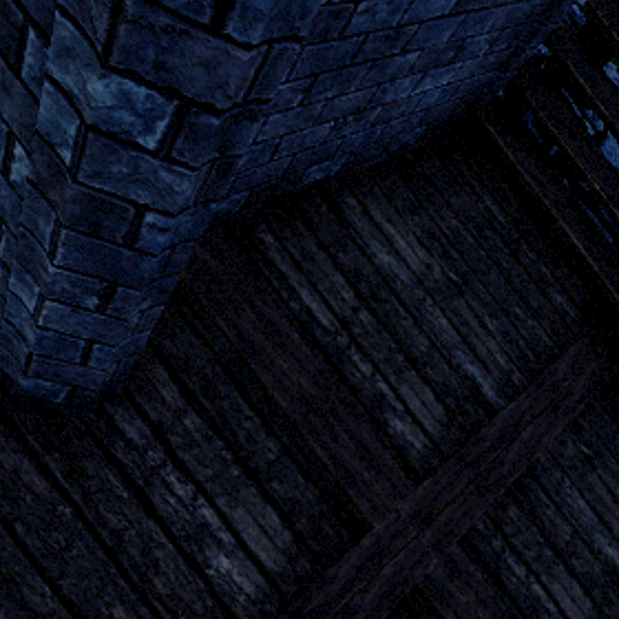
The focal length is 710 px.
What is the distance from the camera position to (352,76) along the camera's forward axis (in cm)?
335

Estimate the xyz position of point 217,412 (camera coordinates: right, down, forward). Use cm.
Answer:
(-40, 49, 327)

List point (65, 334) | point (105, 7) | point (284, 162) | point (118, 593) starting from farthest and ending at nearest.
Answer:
point (284, 162)
point (118, 593)
point (65, 334)
point (105, 7)

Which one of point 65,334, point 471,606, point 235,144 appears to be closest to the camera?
point 235,144

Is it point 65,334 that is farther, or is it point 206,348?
point 206,348

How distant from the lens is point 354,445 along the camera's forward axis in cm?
344

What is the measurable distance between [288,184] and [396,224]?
31.7 inches

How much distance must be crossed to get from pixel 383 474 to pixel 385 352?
732 millimetres

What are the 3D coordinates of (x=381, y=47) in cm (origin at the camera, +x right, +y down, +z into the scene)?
(34, -112, 329)

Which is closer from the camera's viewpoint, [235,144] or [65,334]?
[235,144]

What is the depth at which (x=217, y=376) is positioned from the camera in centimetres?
337

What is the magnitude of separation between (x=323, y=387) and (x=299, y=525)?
2.35 ft

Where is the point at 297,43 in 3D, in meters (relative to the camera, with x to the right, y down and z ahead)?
(-0.01, -0.55, 1.62)

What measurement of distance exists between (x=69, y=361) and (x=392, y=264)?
84.3 inches

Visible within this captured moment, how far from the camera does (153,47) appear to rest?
5.07ft

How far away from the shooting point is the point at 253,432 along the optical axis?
329 cm

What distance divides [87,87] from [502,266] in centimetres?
349

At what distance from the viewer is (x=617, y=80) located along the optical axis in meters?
6.83

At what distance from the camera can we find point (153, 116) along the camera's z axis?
66.4 inches

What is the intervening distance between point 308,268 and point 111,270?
1865mm

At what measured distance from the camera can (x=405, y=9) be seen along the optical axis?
3136 millimetres

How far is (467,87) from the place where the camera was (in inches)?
177

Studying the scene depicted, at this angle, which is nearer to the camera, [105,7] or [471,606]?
[105,7]
